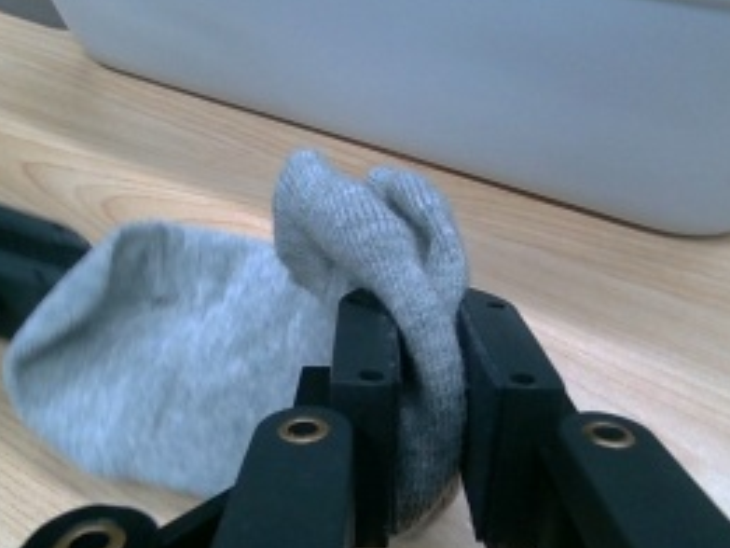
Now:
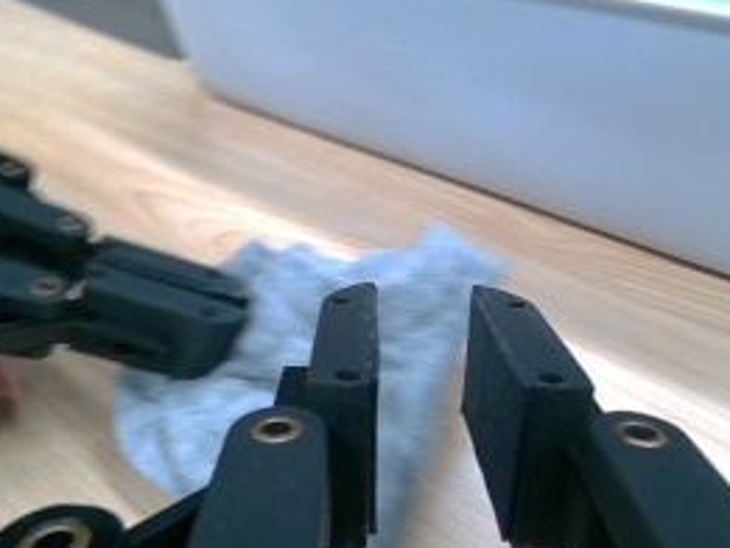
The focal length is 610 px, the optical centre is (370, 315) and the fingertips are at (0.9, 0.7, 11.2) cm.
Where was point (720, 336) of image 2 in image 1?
[568, 262]
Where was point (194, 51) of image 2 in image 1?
[72, 19]
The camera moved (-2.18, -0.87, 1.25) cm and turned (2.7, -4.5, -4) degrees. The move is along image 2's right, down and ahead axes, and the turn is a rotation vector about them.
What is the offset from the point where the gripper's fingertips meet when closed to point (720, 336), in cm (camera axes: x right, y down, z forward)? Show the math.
Match in image 1: (568, 262)
Lens distortion: small
Corrected for the turn = (568, 262) rotated by (-2.7, 4.5, 4) degrees = (624, 306)
Parallax in x = 624 - 720 = -96 px
Pixels from centre = 624 - 370 = 254 px
Depth = (focal length * move right - pixels from centre * move ahead) / parallax = (610 * (-2.18) - 254 * 1.25) / (-96) = (-1329.8 - 317.5) / (-96) = -1647.3 / (-96) = 17.2 cm
Right of the camera = (x - centre x) * depth / focal length = (720 - 370) * 17.2 / 610 = 9.9 cm
Down from the camera = (y - centre y) * depth / focal length = (336 - 315) * 17.2 / 610 = 0.6 cm
Offset = (right, down, depth) - fingertips = (9.9, 0.6, 17.2) - (0.9, 0.7, 11.2) = (9.0, -0.1, 6.0) cm
Between the fingers? no
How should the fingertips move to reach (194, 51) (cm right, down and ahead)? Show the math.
Match in image 1: (72, 19)
Lens distortion: small
Corrected for the turn = (72, 19) rotated by (-2.7, 4.5, 4) degrees = (154, 45)
Parallax in x = 154 - 194 = -40 px
Pixels from centre = 154 - 370 = -216 px
Depth = (focal length * move right - pixels from centre * move ahead) / parallax = (610 * (-2.18) - (-216) * 1.25) / (-40) = (-1329.8 - (-270)) / (-40) = -1059.8 / (-40) = 26.5 cm
Right of the camera = (x - centre x) * depth / focal length = (194 - 370) * 26.5 / 610 = -7.6 cm
Down from the camera = (y - centre y) * depth / focal length = (51 - 315) * 26.5 / 610 = -11.5 cm
Offset = (right, down, depth) - fingertips = (-7.6, -11.5, 26.5) - (0.9, 0.7, 11.2) = (-8.5, -12.2, 15.3) cm
Between the fingers? no
